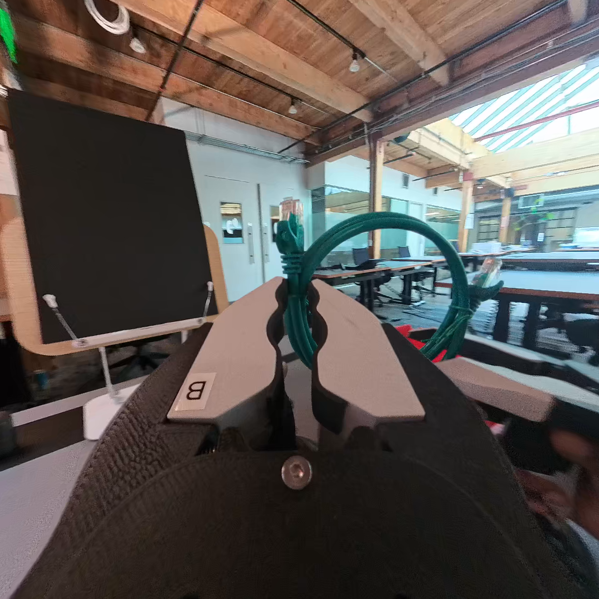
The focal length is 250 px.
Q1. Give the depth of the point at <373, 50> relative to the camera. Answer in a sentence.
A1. The depth is 3.21 meters.

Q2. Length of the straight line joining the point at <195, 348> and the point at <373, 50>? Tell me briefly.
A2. Straight line: 4.57 meters.

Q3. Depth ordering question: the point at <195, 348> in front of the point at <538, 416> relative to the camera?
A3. Yes

